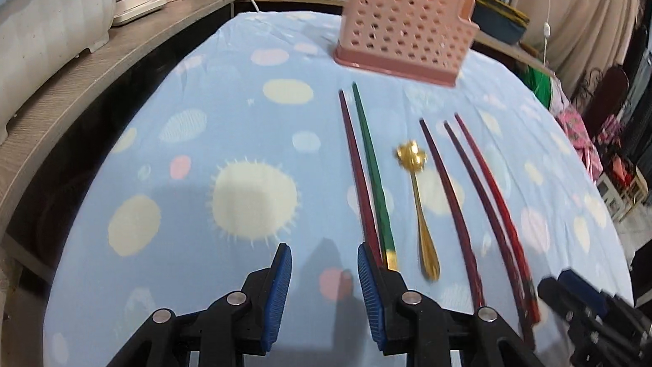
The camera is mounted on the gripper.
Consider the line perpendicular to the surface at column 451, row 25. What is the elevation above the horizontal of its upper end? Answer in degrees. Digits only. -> 2
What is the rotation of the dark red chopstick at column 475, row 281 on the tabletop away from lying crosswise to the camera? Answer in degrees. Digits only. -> 71
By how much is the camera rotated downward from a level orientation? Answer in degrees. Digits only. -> 51
